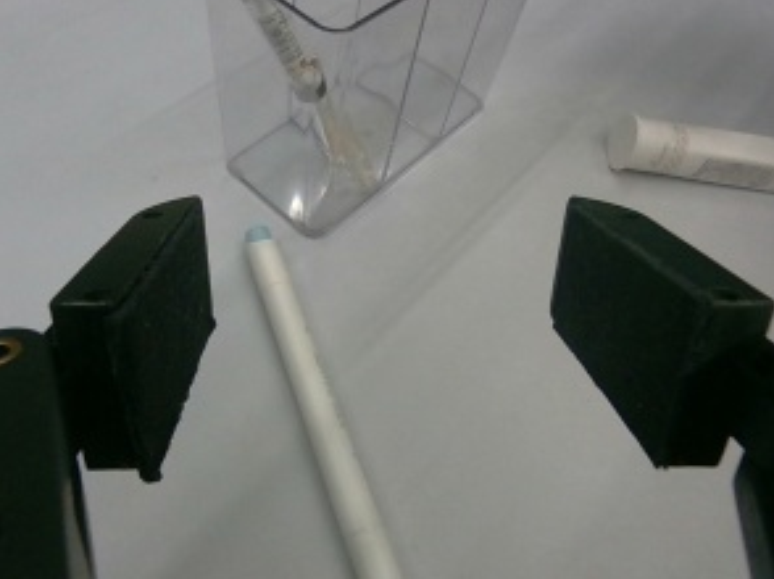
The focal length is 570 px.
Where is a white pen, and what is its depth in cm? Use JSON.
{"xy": [314, 393], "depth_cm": 19.7}
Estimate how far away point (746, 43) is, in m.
0.345
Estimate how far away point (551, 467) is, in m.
0.200
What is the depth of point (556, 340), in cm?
22.6
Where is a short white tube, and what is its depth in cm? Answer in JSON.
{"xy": [712, 153], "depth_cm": 26.1}
